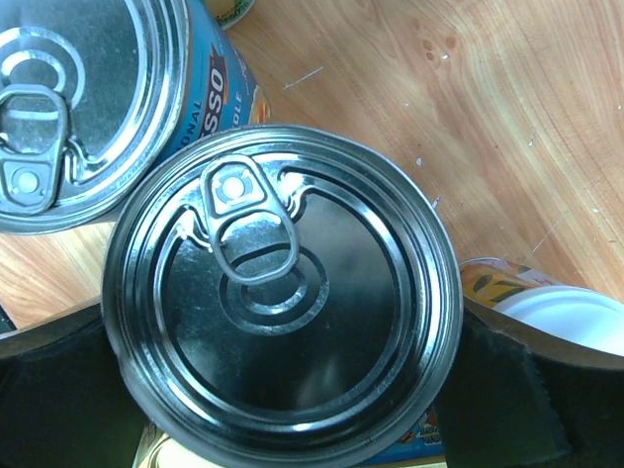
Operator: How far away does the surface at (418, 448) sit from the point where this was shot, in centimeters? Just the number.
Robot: 16.5
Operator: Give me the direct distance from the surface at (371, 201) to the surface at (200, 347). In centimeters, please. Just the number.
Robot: 5.2
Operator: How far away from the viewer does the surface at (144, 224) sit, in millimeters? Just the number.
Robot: 87
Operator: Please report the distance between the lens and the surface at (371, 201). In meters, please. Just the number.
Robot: 0.086
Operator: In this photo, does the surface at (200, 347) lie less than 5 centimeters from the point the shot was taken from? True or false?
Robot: false
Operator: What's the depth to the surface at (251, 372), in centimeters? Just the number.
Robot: 8.8
